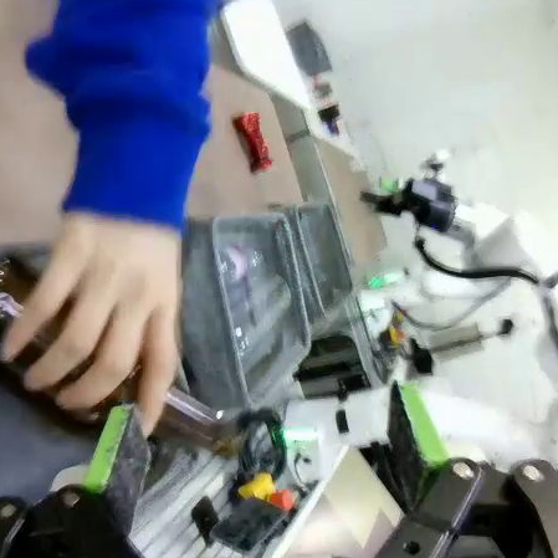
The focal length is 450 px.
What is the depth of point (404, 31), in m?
2.997
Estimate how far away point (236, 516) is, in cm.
67.3
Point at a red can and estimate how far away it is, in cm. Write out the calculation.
Pixel: (252, 142)
Opposite edges: (244, 112), (260, 172)
Apparent span = sqrt((260 - 244)^2 + (172 - 112)^2) = 62 px
Real span: about 12.8 cm
Depth = focal length * real span / apparent span = 450 * 12.8 / 62 = 92.9 cm
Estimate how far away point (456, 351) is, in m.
2.820
